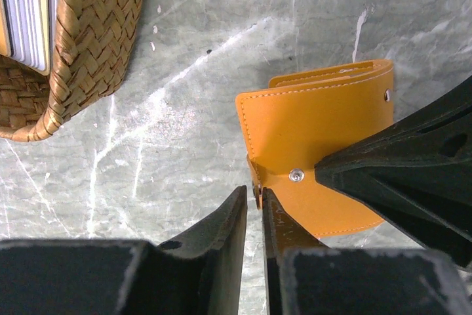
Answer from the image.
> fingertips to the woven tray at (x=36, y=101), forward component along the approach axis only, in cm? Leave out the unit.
2.9
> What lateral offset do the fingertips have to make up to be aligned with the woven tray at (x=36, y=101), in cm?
10.9 to the left
